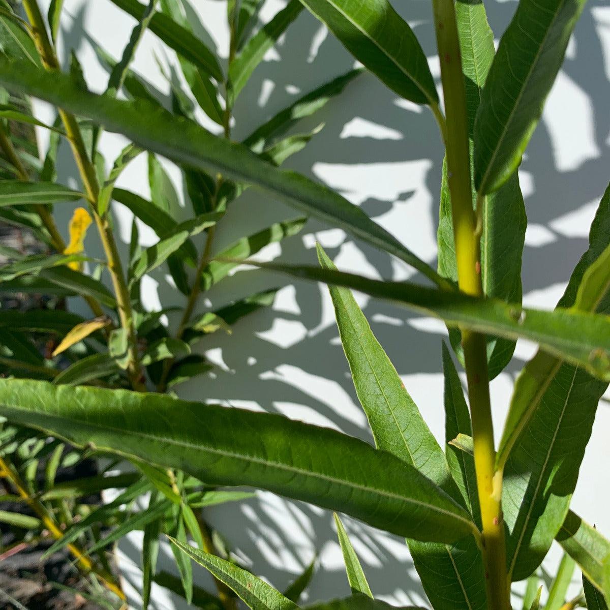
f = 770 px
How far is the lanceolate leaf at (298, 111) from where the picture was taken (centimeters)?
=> About 42.5 centimeters.
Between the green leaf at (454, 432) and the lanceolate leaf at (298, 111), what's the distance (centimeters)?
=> About 20.3 centimeters.
